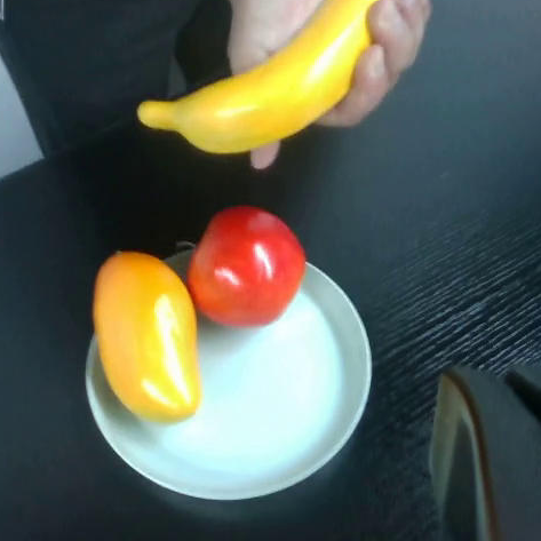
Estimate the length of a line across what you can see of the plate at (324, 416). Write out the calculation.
Actual span ≈ 17.5 cm
Edge pixels: (106, 440), (370, 351)
Apparent span = √((370 − 106)² + (440 − 351)²) = 279 px
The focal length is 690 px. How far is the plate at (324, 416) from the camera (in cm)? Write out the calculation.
Distance = focal length × actual span / apparent span = 690 × 17.5 / 279 = 43.3 cm
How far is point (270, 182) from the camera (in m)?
0.551
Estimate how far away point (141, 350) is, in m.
0.421
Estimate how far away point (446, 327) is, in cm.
46.7
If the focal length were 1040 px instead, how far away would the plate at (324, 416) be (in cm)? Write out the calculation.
Distance = focal length × actual span / apparent span = 1040 × 17.5 / 279 = 65.2 cm
